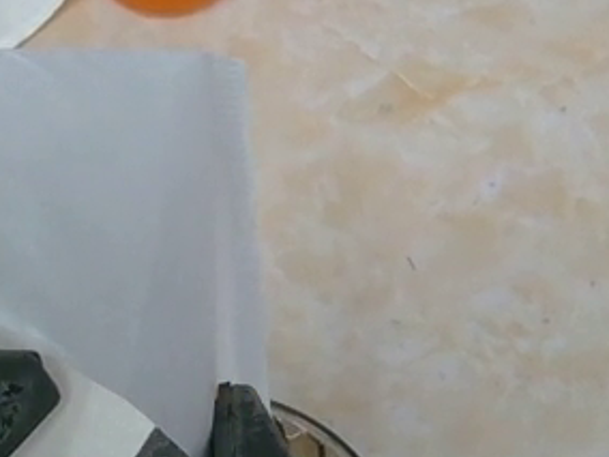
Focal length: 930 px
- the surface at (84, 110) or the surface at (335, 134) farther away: The surface at (335, 134)
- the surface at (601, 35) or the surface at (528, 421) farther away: The surface at (601, 35)
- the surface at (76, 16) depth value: 509 mm
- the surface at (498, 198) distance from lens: 457 mm
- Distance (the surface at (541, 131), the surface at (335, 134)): 101 mm
